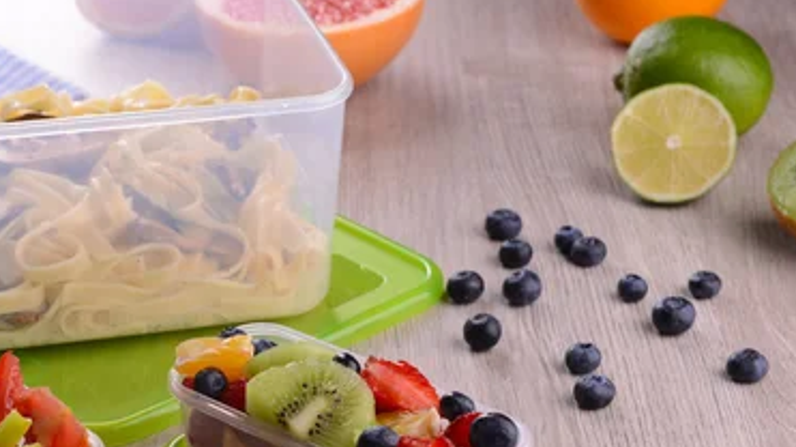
### How much is the distance from the large plastic container with pasta at pixel x=86, y=149 to the citrus fruit at pixel x=331, y=1?
The distance is about 0.277 m.

### How much is the distance from the spot at pixel x=792, y=205 to the spot at pixel x=67, y=351?
The distance is about 0.322 m.

### How much is the distance from the spot at pixel x=61, y=364 to the spot at pixel x=505, y=112?
The distance is about 0.324 m.

